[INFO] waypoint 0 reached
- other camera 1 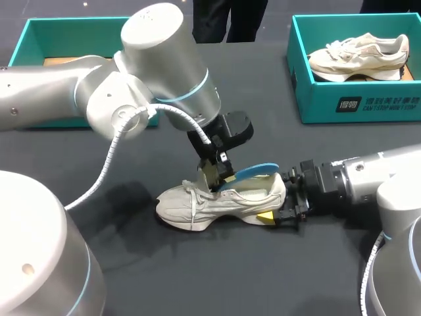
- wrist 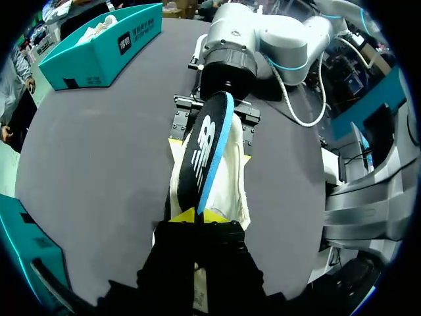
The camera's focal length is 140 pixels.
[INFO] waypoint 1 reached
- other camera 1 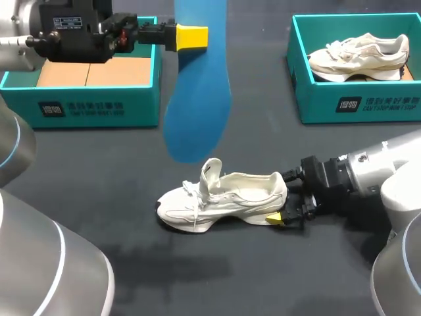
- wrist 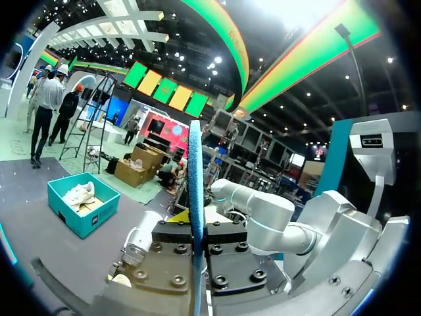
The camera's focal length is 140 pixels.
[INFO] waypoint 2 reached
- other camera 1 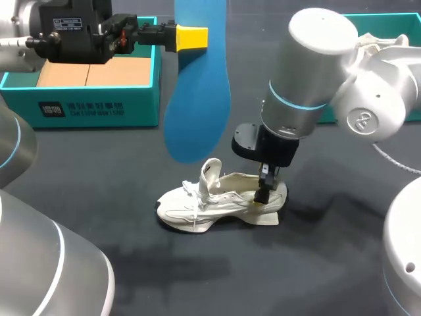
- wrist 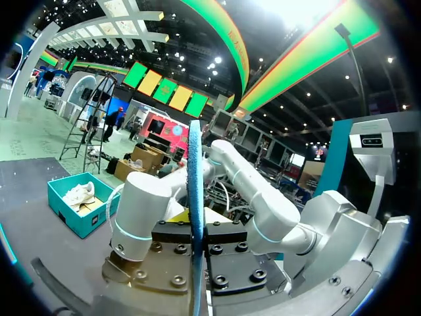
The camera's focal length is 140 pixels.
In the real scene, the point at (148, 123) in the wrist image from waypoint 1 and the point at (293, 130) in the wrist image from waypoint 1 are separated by seven hundred fifty-five centimetres, point to point.
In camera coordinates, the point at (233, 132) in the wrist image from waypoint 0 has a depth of fifteen centimetres.
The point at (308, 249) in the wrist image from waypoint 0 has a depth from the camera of twenty-one centimetres.
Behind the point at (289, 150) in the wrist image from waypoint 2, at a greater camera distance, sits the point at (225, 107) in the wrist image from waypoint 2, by four hundred ten centimetres.
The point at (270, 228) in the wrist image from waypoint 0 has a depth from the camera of twenty-two centimetres.
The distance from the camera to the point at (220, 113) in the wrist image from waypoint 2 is two hundred thirty-two centimetres.
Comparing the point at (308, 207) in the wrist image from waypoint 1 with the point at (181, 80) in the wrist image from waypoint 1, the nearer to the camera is the point at (308, 207) in the wrist image from waypoint 1.
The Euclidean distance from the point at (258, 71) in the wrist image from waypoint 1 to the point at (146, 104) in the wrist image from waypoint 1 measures five hundred fifty-four centimetres.
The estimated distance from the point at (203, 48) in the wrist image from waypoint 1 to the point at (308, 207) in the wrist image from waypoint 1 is five hundred seventy-nine centimetres.
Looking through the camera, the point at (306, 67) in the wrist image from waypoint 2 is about two hundred sixty-seven centimetres away.
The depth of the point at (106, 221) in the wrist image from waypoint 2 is fifty-seven centimetres.
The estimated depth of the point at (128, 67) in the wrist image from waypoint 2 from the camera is six hundred ten centimetres.
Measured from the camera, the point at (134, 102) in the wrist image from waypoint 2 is six hundred twenty-one centimetres away.
